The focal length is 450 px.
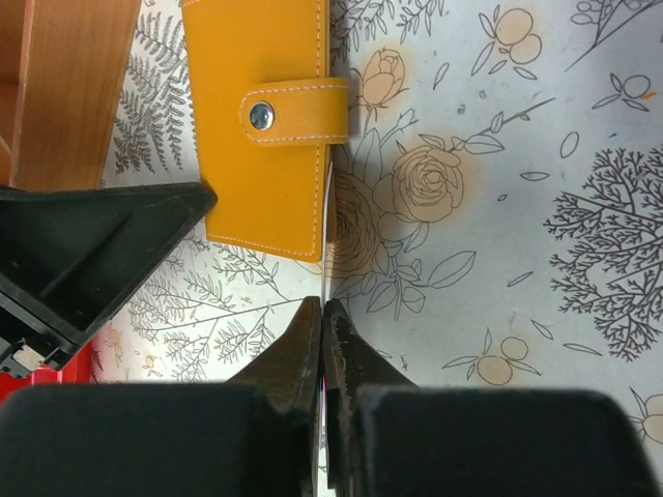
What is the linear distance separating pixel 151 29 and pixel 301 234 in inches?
5.69

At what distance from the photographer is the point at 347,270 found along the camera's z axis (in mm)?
179

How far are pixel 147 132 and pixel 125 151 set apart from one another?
0.086ft

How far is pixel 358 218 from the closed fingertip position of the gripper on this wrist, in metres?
0.04

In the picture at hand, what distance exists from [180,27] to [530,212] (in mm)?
180

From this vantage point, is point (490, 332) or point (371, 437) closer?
point (371, 437)

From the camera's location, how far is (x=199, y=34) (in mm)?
179

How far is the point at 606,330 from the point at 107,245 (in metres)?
0.18

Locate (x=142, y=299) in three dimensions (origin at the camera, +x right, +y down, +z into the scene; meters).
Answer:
(-0.118, 0.032, 0.277)

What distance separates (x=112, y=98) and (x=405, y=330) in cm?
20.8

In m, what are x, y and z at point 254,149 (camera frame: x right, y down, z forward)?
(-0.030, -0.038, 0.174)

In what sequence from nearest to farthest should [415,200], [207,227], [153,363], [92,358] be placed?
[415,200]
[207,227]
[153,363]
[92,358]

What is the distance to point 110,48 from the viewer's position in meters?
0.23

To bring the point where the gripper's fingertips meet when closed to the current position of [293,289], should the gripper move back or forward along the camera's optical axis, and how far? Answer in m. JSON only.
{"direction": "forward", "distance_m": 0.050}

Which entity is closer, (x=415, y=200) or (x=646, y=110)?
(x=646, y=110)

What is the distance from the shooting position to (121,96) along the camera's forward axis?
0.25 metres

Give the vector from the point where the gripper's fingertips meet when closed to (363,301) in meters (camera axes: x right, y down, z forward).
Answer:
(0.015, 0.001, 0.029)

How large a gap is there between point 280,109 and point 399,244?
0.06m

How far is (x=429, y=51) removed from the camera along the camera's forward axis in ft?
0.47

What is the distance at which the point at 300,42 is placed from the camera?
0.501 ft

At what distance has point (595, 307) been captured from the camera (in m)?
0.13

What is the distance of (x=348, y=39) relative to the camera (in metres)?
0.16

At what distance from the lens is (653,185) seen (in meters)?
0.12

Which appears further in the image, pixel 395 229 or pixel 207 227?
pixel 207 227

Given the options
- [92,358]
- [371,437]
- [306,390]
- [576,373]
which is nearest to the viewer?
[371,437]

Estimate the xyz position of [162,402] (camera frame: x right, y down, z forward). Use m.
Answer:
(-0.013, 0.011, 0.033)

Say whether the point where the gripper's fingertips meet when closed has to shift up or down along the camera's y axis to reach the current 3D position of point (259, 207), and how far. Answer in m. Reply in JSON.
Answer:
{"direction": "up", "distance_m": 0.036}
